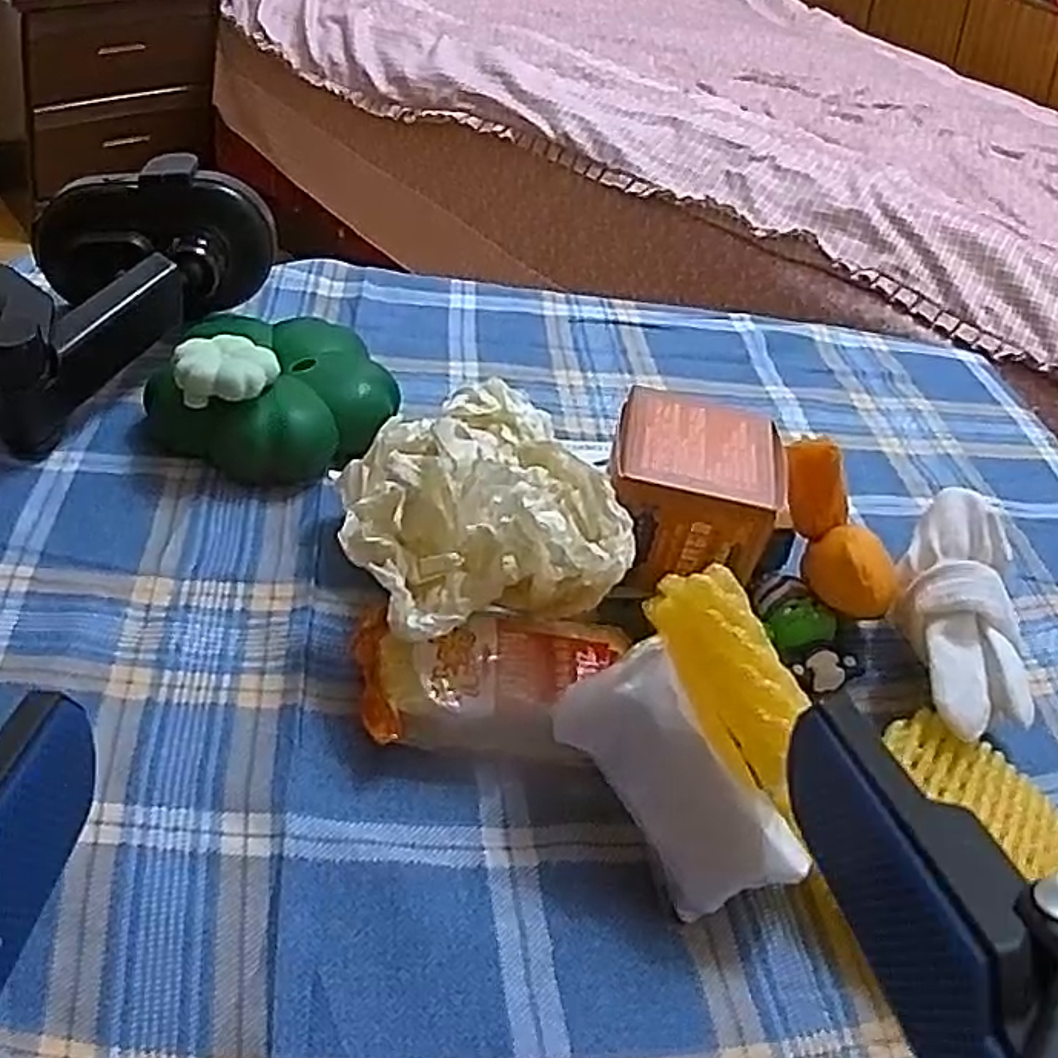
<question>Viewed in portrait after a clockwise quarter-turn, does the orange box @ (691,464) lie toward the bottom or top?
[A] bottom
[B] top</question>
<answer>A</answer>
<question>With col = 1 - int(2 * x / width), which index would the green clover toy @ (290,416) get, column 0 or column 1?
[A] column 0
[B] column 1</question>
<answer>B</answer>
